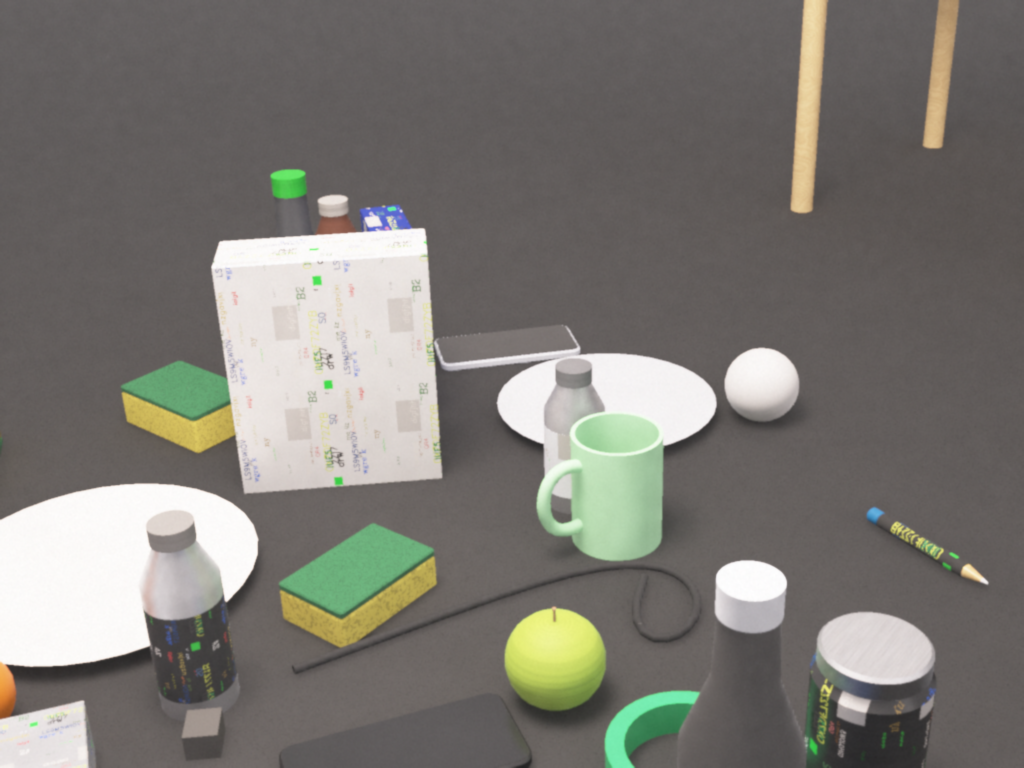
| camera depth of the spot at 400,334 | 1049 millimeters |
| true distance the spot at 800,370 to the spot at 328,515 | 504 millimeters |
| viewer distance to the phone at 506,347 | 1333 millimeters |
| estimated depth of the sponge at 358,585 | 916 millimeters |
